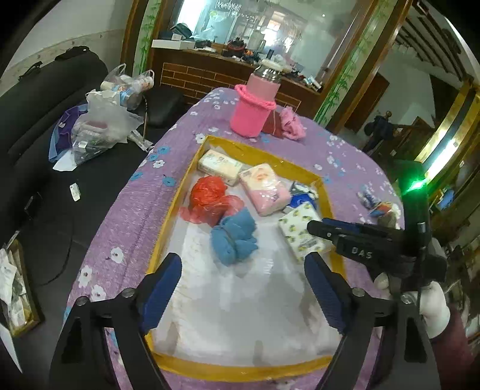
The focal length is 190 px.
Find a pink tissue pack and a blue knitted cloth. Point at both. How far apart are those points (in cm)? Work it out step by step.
Pink tissue pack: pixel (264, 189), depth ≈ 26.4 cm
Blue knitted cloth: pixel (234, 237), depth ≈ 19.7 cm
Offset across the image ≈ 6.9 cm
Depth offset = 26.4 - 19.7 = 6.7 cm
Distance = √(offset across the image² + depth offset²) = √(6.9² + 6.7²) = 9.6 cm
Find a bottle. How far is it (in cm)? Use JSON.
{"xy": [255, 114], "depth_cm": 36.0}
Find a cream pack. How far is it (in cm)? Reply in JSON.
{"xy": [220, 163], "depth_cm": 28.0}
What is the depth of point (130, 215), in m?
0.197
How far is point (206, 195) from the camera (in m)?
0.223
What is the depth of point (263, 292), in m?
0.195
